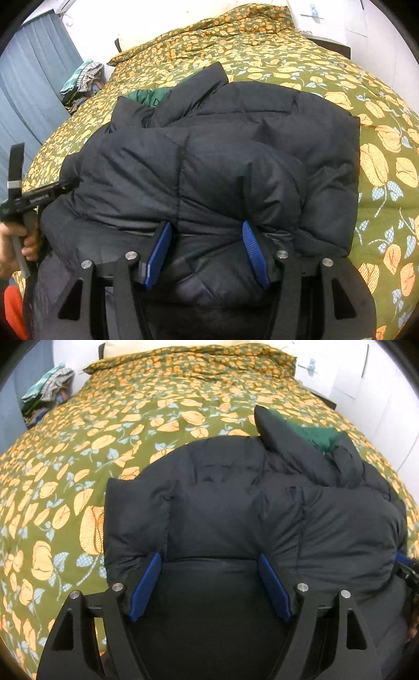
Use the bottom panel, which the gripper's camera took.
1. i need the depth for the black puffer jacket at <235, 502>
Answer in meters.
0.117 metres.
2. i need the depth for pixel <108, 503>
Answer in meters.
0.113 metres.
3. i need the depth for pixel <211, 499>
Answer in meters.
0.117 metres.
